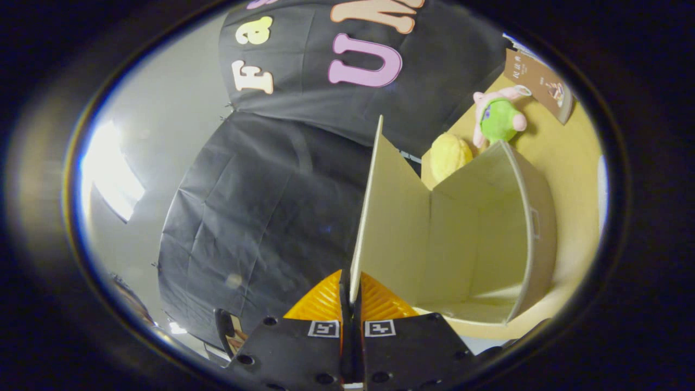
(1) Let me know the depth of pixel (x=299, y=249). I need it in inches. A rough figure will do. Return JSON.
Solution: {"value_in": 26}
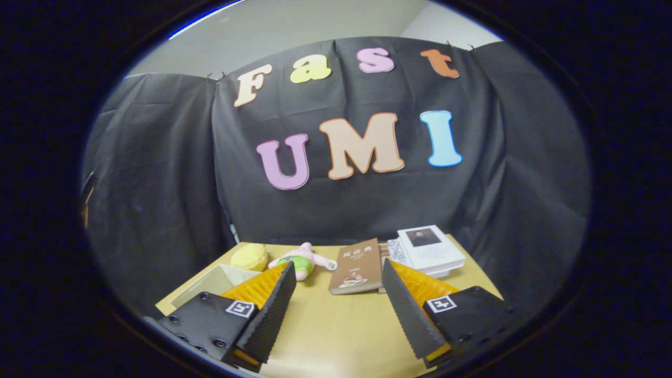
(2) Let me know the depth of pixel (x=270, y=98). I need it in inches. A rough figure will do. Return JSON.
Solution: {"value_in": 35}
